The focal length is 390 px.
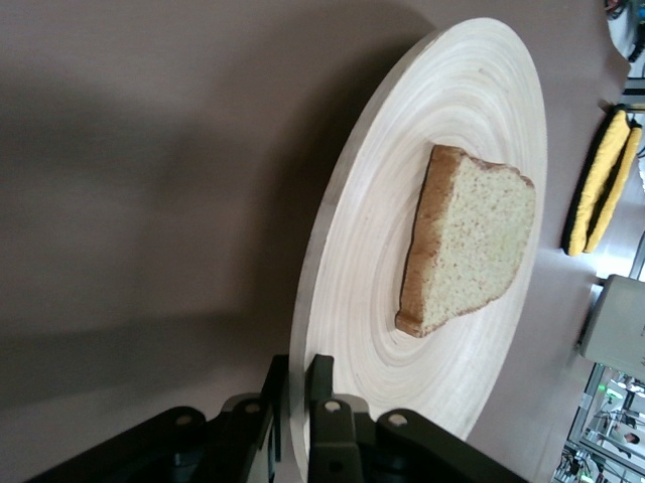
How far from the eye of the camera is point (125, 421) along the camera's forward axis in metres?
0.16

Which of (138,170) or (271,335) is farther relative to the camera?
(271,335)

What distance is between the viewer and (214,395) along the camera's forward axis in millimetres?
189

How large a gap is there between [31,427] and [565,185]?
61.7 cm

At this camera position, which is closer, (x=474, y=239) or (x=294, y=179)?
(x=294, y=179)

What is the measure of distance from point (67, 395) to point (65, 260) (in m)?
0.05

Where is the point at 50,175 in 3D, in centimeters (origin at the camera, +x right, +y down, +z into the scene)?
(-8.5, -2.2, 11.9)

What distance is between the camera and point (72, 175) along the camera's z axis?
0.12m

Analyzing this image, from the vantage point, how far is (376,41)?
20.4 centimetres

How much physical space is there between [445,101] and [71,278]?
19.0 cm

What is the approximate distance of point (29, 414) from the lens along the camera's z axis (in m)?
0.13

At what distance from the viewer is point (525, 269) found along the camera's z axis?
345 mm

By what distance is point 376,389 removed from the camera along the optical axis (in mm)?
243

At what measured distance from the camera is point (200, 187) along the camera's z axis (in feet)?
0.51

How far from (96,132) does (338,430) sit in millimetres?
118

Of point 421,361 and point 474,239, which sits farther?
point 421,361

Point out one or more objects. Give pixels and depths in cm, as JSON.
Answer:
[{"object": "plate", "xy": [474, 112], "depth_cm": 23.0}, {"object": "bread", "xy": [468, 243], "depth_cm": 25.0}]

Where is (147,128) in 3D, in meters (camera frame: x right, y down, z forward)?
(-0.062, -0.041, 0.136)
